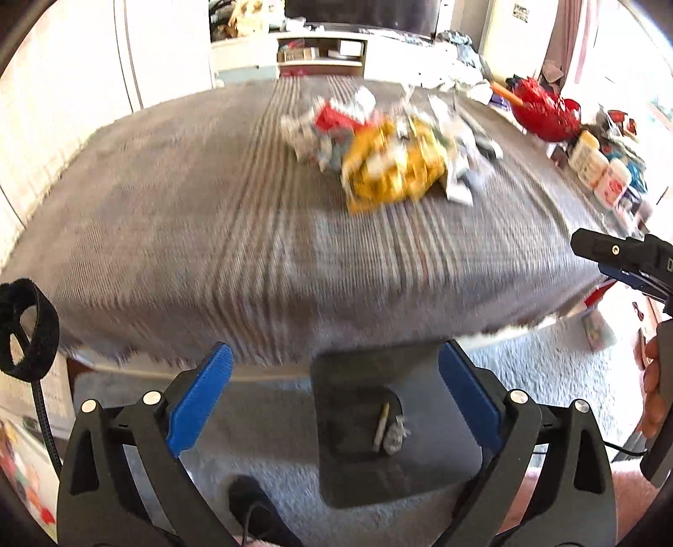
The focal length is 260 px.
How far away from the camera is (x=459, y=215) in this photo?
0.21 metres

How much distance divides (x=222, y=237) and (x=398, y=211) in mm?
138

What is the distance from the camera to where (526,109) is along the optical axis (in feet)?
1.28

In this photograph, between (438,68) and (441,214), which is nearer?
(441,214)

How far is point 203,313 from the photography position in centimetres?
15.8

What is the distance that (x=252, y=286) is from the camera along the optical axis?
156mm

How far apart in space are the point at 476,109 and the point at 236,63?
1.34 meters

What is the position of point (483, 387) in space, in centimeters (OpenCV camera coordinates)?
(4.9, 3.9, 7.1)

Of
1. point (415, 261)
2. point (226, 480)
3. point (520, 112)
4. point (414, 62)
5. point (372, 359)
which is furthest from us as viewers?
point (414, 62)

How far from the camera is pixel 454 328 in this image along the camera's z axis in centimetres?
27.0

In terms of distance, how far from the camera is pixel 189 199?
0.649 ft

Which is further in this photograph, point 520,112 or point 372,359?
point 520,112

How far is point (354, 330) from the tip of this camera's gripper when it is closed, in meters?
0.09

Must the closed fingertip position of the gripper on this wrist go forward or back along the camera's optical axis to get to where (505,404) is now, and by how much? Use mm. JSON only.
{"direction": "back", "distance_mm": 69}

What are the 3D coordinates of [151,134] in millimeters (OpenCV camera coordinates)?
(-298, -218, 290)

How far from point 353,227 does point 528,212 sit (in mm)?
208

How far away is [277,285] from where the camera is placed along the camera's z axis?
0.16 m

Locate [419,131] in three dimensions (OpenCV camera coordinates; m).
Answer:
(0.064, -0.109, 0.174)

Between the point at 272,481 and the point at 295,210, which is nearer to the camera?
the point at 295,210

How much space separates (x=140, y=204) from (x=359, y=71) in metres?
1.61

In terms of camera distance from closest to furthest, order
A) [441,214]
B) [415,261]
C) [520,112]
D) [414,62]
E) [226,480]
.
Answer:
[415,261] < [441,214] < [226,480] < [520,112] < [414,62]

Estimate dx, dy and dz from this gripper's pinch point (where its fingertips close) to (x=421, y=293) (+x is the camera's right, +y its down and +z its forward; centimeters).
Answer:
(5.8, -2.0, 4.1)

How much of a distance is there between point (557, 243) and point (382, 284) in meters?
0.21

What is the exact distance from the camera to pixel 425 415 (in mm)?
383

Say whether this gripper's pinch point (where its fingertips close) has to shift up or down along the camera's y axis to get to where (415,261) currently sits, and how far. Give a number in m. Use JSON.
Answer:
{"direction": "up", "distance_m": 0.041}

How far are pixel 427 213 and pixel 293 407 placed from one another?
0.42 metres

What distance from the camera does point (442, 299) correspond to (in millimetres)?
186
